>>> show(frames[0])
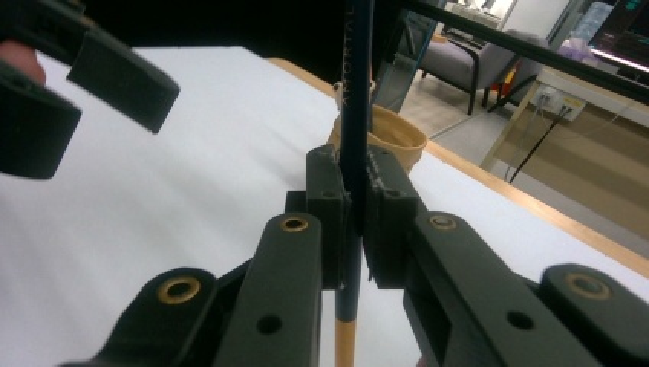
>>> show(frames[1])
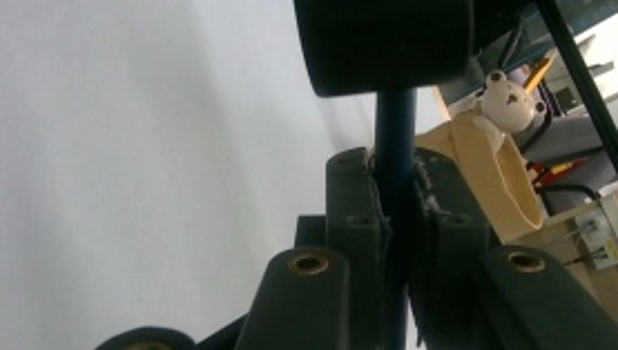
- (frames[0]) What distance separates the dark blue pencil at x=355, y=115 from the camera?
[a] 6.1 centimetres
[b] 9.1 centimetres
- b
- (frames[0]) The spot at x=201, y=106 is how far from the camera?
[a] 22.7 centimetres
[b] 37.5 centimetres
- b
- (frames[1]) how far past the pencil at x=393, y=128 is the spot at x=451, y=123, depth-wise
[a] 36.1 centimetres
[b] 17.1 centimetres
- b
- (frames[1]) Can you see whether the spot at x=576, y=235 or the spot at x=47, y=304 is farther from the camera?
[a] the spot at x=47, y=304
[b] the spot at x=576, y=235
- b
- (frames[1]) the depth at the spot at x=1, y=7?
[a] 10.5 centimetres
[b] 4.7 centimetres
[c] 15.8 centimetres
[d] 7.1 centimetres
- c
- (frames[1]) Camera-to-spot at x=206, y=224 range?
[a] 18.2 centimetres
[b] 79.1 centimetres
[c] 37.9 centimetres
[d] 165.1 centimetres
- a
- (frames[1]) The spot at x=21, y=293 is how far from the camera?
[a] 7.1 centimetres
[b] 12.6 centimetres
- b
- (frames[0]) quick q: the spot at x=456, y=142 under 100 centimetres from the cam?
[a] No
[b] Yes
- a
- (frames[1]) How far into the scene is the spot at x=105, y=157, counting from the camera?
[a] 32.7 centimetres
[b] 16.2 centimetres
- b
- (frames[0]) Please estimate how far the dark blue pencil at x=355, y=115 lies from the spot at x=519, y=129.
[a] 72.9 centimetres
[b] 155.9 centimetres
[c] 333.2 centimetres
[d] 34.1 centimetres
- b
